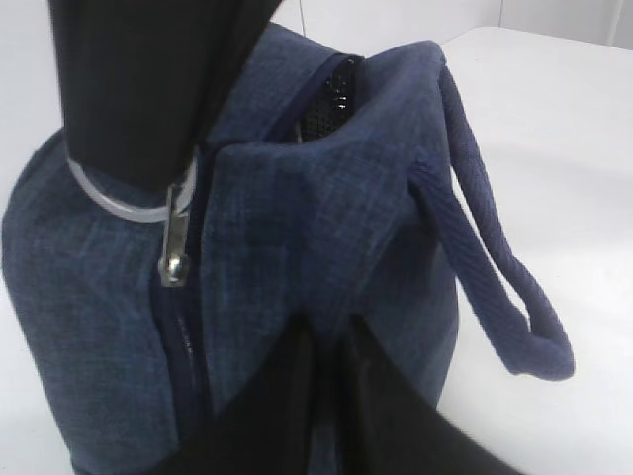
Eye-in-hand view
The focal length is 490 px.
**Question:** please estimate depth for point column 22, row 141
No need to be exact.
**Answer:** roughly 410 millimeters

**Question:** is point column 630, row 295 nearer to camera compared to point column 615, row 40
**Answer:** yes

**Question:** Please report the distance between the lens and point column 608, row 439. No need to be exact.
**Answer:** roughly 268 millimeters

